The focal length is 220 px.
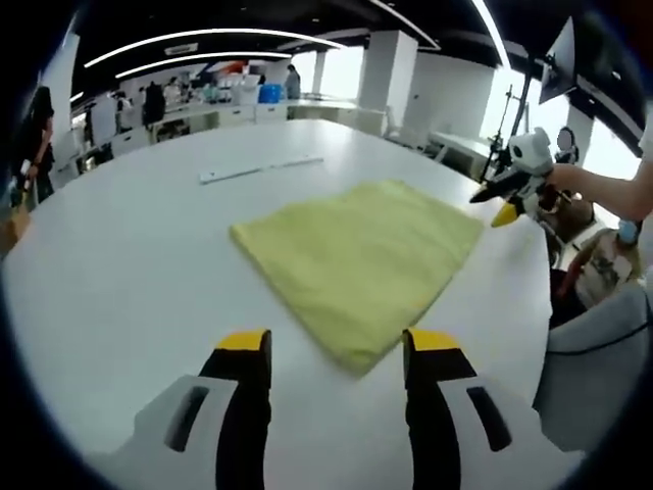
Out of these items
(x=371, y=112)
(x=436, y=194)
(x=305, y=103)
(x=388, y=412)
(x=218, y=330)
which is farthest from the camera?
(x=371, y=112)

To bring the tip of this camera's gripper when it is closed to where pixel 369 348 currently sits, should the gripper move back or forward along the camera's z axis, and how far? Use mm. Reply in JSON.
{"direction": "forward", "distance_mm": 31}

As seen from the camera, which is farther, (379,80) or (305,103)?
(379,80)

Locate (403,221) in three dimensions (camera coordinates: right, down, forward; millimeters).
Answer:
(101, -31, 314)

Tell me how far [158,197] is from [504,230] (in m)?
0.693

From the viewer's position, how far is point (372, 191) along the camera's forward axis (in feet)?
1.244

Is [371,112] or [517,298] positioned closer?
[517,298]

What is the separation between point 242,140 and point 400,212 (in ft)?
1.811

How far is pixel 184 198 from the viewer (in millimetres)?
295

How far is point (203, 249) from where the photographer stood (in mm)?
216

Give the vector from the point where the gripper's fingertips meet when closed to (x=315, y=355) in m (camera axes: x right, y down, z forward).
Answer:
(-0.013, 0.037, 0.025)

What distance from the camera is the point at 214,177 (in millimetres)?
363

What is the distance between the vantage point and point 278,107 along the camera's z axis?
78.54 inches

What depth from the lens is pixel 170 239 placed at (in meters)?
0.218

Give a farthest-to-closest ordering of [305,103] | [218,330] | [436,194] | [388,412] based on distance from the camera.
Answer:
[305,103] → [436,194] → [218,330] → [388,412]

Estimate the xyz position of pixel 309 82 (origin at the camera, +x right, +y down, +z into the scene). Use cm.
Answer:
(-72.6, -438.2, 478.4)

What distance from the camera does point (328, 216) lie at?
292 millimetres

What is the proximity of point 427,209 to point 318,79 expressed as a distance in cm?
628.2

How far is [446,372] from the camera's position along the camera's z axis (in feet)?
0.222

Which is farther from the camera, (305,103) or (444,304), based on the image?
(305,103)

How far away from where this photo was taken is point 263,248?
231mm

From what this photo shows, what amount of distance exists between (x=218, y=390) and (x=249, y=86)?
2.548 meters

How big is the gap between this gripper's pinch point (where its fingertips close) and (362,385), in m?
0.061

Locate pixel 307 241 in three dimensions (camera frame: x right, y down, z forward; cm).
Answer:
(-3.3, 0.0, 24.9)

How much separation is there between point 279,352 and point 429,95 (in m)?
4.974

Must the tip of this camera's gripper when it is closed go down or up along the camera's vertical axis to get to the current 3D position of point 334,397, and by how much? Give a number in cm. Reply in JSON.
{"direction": "down", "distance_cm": 6.0}

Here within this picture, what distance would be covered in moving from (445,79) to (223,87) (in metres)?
5.170
